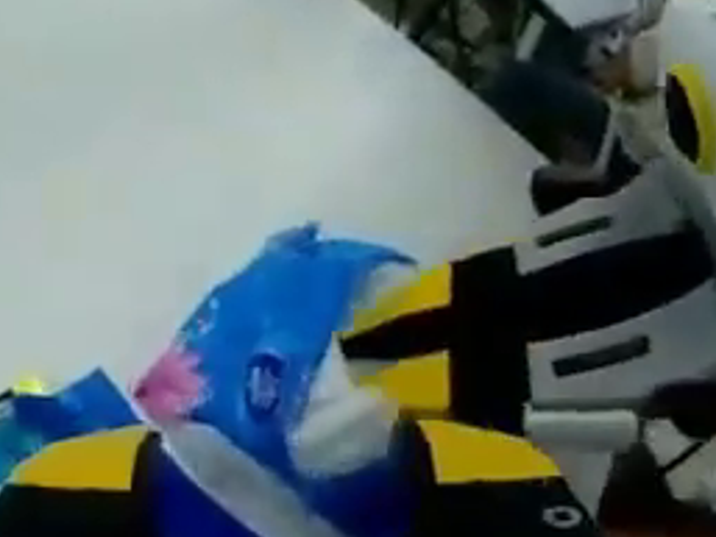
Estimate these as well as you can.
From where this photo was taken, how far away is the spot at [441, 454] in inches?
4.5 in
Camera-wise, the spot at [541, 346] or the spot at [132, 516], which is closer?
the spot at [132, 516]
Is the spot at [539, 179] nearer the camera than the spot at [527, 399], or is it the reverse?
the spot at [527, 399]
